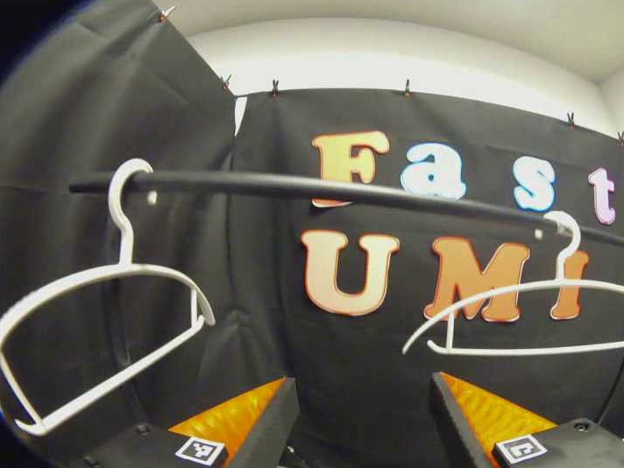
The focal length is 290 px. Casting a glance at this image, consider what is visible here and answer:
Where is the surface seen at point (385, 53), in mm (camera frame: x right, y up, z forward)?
(317, 1084, 1140)

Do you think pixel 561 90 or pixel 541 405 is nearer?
pixel 541 405

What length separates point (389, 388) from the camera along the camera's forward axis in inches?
35.79

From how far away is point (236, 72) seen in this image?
1.260 metres

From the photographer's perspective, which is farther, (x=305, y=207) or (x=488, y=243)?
(x=305, y=207)

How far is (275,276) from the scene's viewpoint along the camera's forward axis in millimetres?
1094

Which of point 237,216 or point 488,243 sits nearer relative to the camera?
point 488,243

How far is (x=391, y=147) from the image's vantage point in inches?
41.64

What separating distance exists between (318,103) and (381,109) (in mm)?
293

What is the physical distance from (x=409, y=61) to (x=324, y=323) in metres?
1.452

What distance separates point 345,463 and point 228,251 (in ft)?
4.154

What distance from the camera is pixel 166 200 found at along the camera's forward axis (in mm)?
836

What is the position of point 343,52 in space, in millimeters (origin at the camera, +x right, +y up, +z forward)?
(104, 1093, 1182)

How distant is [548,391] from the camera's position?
0.689 m

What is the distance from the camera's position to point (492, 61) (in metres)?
1.014

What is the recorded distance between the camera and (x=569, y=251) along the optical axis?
0.222 meters

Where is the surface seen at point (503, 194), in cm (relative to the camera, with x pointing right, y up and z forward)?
(72.3, 19.1, 88.5)

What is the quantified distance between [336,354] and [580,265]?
3.591 ft

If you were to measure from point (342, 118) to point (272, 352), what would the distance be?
45.54 inches

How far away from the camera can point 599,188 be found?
0.741 meters

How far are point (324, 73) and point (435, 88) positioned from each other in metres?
0.545
